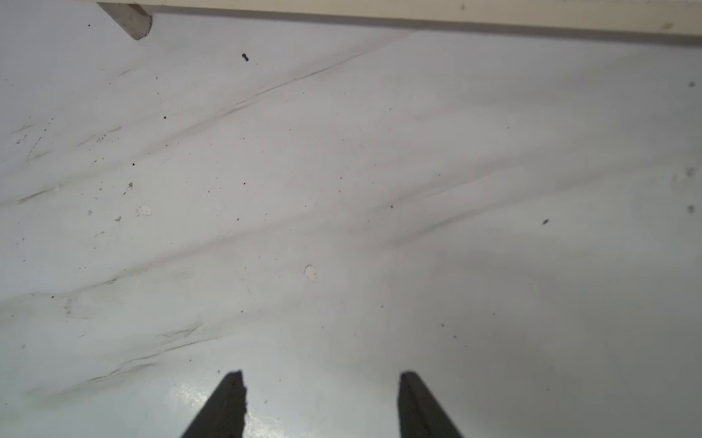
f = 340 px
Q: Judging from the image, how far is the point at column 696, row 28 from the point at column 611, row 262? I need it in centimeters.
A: Close to 10.2 cm.
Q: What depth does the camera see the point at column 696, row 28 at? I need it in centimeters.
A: It's about 15.2 cm away.
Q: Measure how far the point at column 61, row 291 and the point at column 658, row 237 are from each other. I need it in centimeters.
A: Best guess: 37.5 cm.
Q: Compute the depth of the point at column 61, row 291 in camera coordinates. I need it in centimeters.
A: I'd estimate 23.6 cm.
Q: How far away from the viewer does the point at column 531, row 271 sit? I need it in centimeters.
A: Depth: 19.2 cm.
